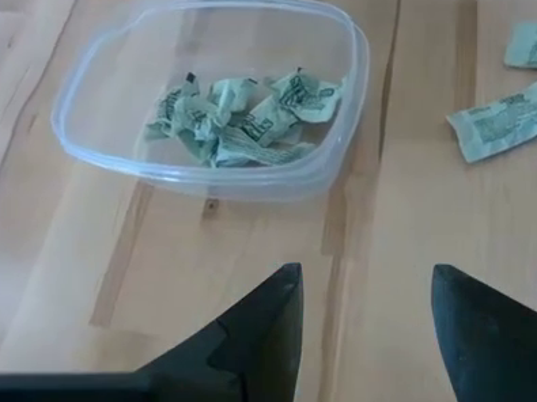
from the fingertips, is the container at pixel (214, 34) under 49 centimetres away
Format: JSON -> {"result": true}
